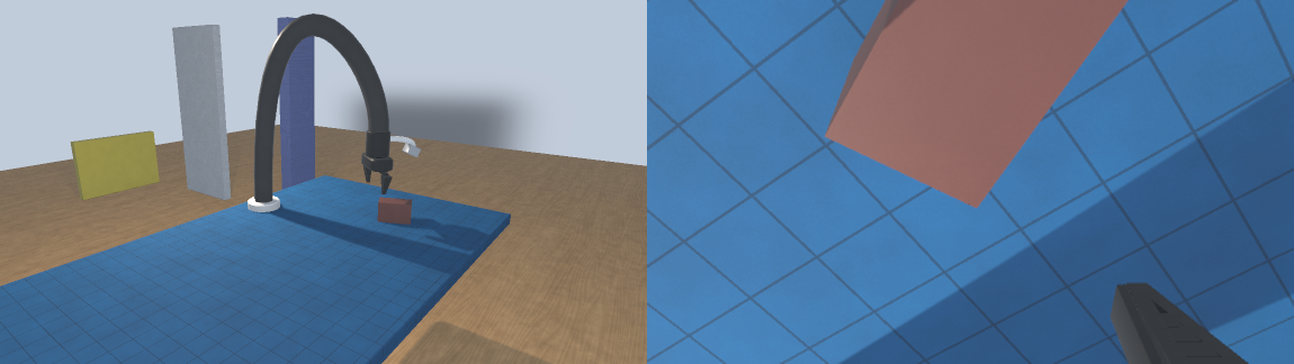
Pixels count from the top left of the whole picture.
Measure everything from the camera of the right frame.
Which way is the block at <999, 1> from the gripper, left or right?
Right.
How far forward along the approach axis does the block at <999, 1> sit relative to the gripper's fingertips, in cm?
3.1 centimetres.
